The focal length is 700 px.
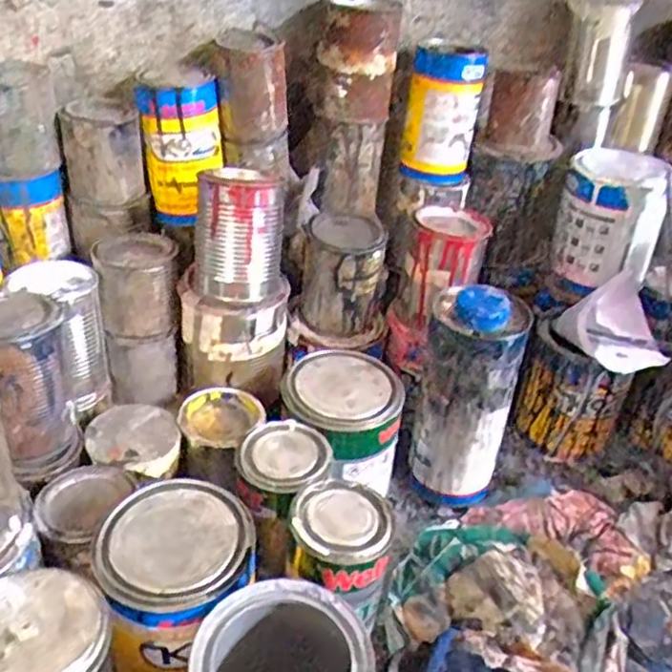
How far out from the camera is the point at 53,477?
0.545 meters

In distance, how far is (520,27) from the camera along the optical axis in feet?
2.463

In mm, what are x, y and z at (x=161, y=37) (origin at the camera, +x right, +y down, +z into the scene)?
(-161, -275, 644)

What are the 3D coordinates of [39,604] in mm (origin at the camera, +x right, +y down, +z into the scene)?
(-161, 146, 378)

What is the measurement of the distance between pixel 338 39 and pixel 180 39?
0.483ft

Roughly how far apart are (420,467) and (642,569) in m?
0.215

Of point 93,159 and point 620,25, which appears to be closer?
point 93,159

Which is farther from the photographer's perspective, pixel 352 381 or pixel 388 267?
pixel 388 267

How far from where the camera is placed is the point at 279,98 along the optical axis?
64.7 centimetres

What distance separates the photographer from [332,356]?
2.084 feet

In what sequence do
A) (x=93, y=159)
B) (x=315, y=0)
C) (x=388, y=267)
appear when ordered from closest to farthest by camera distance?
(x=93, y=159) < (x=315, y=0) < (x=388, y=267)

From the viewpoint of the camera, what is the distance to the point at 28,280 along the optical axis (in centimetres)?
58.2

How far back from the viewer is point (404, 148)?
2.423 ft

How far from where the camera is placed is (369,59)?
64.2 cm

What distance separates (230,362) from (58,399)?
15.2cm

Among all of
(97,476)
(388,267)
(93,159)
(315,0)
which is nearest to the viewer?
(97,476)

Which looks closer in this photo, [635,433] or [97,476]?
[97,476]

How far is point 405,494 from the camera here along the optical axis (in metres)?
0.683

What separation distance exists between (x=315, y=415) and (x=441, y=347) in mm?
121

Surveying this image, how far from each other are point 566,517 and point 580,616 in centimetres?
13.2

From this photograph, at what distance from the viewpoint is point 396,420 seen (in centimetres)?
59.8

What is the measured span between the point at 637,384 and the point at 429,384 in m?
0.242

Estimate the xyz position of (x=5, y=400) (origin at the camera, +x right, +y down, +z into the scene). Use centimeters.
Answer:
(-24.0, 4.7, 50.7)
